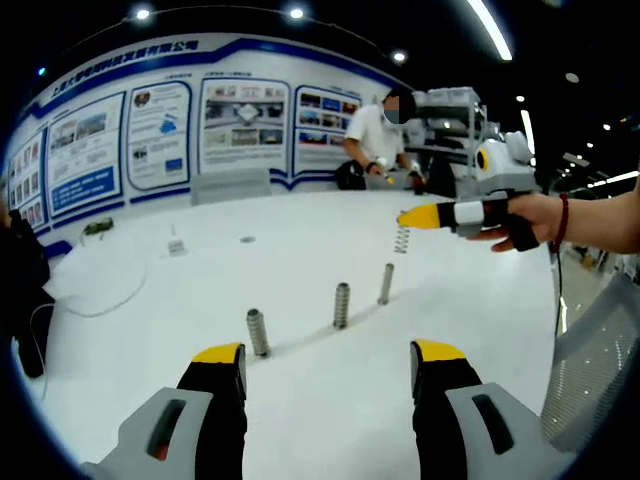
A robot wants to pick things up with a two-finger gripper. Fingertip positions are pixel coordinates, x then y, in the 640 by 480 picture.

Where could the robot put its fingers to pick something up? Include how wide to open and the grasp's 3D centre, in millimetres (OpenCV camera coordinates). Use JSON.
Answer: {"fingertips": [[246, 355], [269, 320]], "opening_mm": 52, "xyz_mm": [-62, 87, 181]}

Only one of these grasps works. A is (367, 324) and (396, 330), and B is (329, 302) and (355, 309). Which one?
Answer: B

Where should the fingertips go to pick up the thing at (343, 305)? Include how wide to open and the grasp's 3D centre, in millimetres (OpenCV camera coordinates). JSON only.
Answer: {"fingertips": [[328, 312], [352, 303]], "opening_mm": 33, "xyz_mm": [19, 70, 228]}

